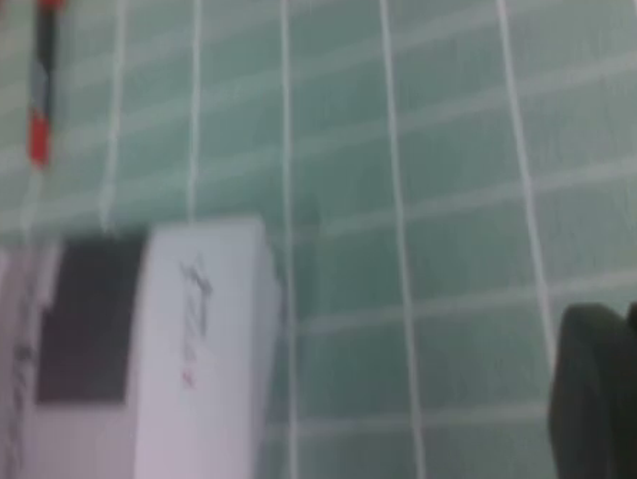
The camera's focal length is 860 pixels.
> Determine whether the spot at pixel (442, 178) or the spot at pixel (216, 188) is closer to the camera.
spot at pixel (442, 178)
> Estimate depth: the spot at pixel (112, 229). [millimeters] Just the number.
394
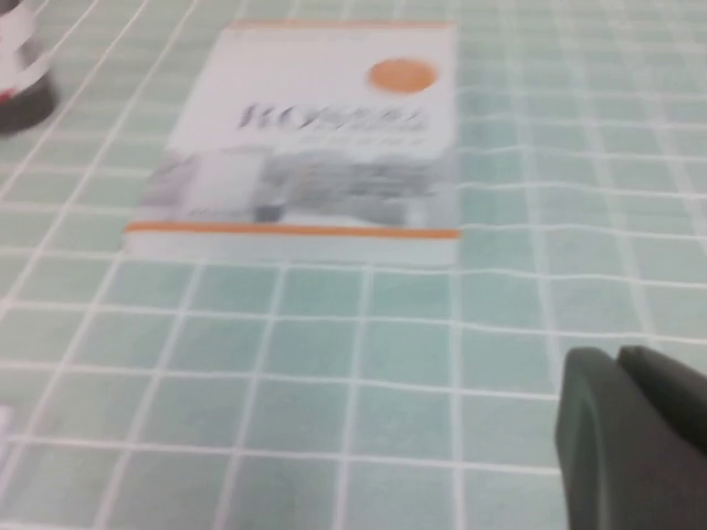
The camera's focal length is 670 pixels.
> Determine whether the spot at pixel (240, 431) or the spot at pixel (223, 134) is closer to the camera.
spot at pixel (240, 431)
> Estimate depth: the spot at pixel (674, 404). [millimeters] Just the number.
93
